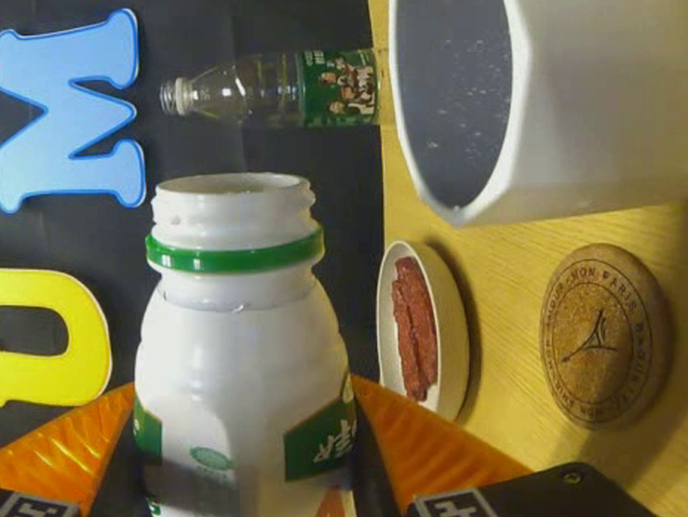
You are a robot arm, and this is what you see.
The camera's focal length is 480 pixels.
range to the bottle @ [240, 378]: 96 mm
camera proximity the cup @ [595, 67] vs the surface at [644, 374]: the cup @ [595, 67]
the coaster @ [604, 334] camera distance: 166 mm
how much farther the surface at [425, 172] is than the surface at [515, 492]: 30 mm
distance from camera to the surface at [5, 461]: 81 mm
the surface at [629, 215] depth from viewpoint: 153 mm
